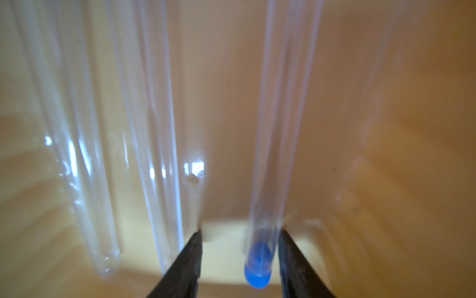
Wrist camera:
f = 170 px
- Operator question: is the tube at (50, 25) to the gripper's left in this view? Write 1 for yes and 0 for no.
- 1
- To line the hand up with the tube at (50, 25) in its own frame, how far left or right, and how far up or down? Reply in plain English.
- The alignment correction needed for the tube at (50, 25) in the tool frame is 68 mm to the left and 97 mm up.
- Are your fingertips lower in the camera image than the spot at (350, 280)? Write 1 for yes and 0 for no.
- 0.
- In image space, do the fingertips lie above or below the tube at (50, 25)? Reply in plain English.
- In the camera image, the fingertips are below the tube at (50, 25).
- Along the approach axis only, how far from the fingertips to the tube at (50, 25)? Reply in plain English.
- In the gripper's forward direction, the gap from the tips to the tube at (50, 25) measures 8 mm.
